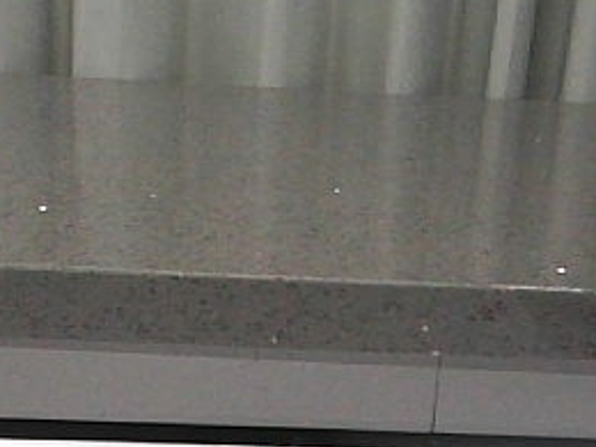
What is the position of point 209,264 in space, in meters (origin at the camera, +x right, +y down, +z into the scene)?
(-0.046, 0.022, 0.584)

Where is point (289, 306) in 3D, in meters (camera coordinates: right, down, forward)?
(-0.004, 0.043, 0.579)

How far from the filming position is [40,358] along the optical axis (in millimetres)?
582

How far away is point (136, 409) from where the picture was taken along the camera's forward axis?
595 mm

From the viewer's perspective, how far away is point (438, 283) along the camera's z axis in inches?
22.87

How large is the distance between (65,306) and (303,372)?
130 millimetres

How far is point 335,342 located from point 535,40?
1.830 ft

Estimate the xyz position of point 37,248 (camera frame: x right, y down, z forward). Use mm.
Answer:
(-138, 13, 591)

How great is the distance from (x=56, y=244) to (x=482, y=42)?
556 millimetres

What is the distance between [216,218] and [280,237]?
48 mm

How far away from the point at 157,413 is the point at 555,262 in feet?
0.765

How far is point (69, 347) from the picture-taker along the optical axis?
580mm

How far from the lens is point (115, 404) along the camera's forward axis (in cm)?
59.4

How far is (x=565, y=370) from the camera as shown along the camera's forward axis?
60.1 cm

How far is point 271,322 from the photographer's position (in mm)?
581

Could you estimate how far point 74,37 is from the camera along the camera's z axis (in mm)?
1037

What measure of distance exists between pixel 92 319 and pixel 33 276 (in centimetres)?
3.8

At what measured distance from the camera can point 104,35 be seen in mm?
1022
